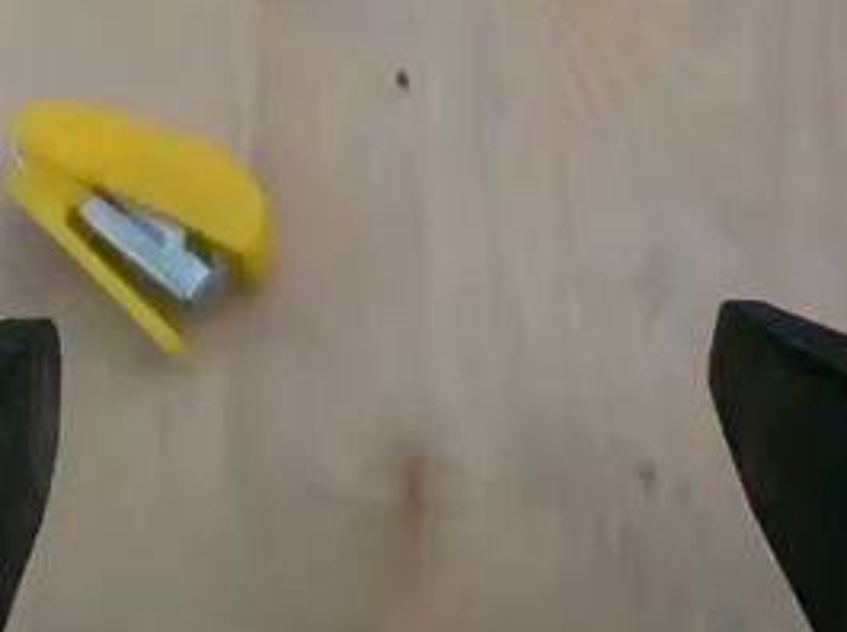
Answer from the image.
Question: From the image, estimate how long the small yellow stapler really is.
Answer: Around 3.6 cm, longest side.

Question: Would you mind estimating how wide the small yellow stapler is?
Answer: I'd put it at 2.3 cm.

